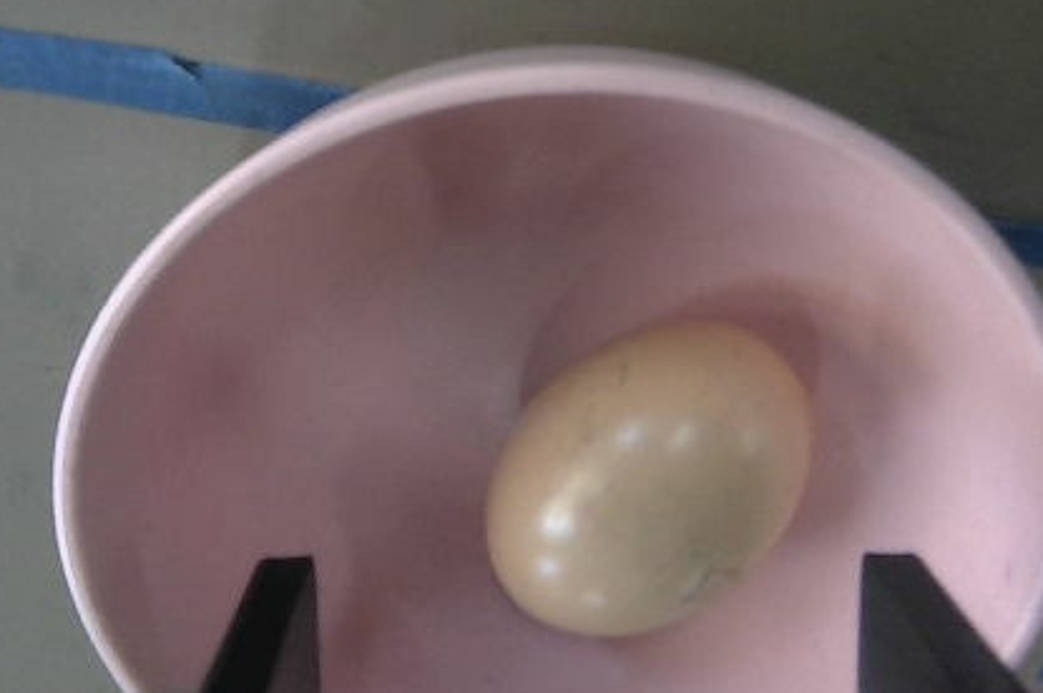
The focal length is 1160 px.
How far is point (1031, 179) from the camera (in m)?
0.193
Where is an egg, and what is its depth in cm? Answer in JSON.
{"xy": [652, 468], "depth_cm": 17.1}
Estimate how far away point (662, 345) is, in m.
0.178
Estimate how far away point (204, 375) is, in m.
0.168
